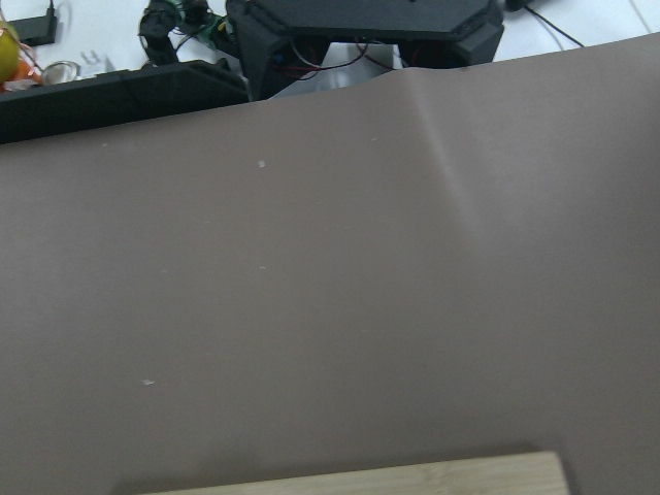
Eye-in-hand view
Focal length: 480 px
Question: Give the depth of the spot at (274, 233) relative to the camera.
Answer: 44 cm

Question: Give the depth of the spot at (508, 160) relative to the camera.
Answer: 45 cm

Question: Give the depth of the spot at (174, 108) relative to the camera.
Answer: 49 cm

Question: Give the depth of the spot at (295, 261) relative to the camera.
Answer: 43 cm

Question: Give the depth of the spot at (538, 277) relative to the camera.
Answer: 41 cm

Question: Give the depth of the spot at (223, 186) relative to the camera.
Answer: 46 cm

